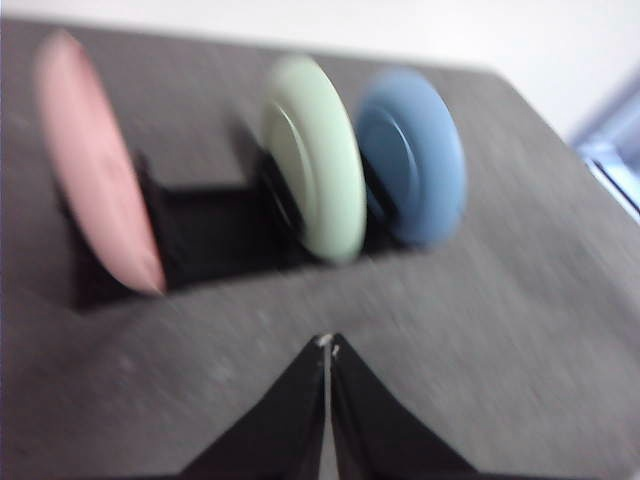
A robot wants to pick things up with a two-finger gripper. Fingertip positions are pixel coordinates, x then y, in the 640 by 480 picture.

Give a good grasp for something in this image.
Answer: [[13, 114], [135, 128]]

